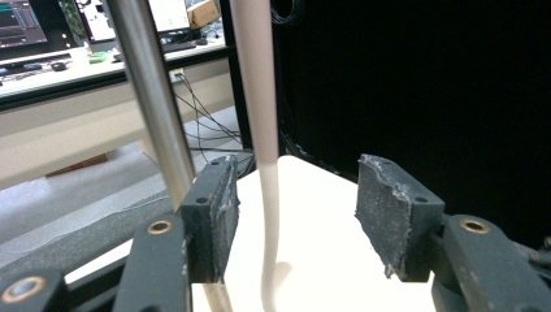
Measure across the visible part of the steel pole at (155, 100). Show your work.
Actual size ~ 1.5 cm
Opposite edges: (140, 105), (172, 95)
Size in pixels = sqrt((172 - 140)**2 + (105 - 95)**2) = 34 px
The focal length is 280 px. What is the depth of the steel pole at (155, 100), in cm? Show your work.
Depth = focal length * actual size / size in pixels = 280 * 1.5 / 34 = 12.4 cm
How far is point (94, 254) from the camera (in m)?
1.369
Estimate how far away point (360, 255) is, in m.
0.433
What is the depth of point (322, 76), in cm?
128.2
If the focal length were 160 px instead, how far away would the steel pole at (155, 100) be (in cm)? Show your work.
Depth = focal length * actual size / size in pixels = 160 * 1.5 / 34 = 7.1 cm
